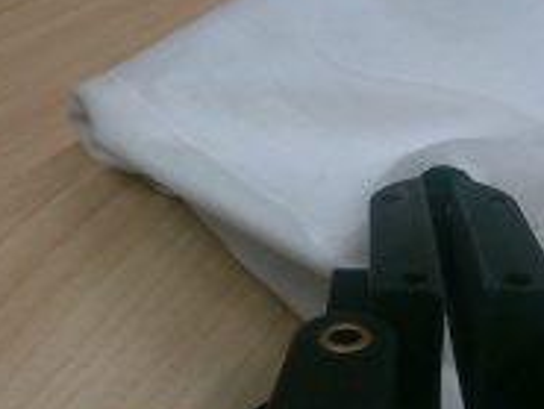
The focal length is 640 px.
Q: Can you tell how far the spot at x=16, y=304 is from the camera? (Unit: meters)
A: The spot at x=16, y=304 sits about 0.167 meters away.
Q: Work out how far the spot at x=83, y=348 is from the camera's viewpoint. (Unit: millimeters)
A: 158 millimeters, roughly.
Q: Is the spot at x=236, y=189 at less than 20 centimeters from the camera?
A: Yes
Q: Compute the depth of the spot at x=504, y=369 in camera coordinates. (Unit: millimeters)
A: 73 millimeters.
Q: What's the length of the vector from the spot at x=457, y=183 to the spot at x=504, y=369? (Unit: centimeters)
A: 4.8 centimeters or so.
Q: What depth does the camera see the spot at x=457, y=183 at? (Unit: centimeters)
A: Somewhere near 11.4 centimeters.
